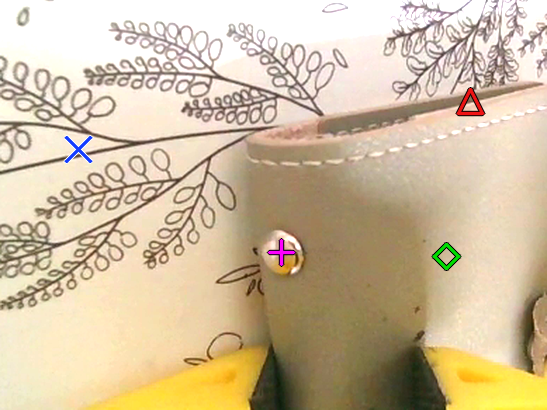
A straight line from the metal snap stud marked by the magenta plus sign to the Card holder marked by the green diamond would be 0.028m long.
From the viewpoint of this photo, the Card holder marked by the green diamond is 0.086m away.
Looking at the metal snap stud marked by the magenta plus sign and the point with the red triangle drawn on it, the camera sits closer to the metal snap stud marked by the magenta plus sign.
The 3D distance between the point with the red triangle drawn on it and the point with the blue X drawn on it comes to 0.068m.
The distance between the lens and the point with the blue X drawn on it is 0.074m.
